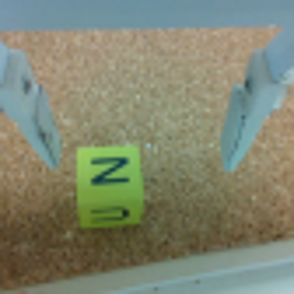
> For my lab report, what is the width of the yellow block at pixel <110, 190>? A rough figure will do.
~3 centimeters
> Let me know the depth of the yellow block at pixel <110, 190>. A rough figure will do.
~20 centimeters
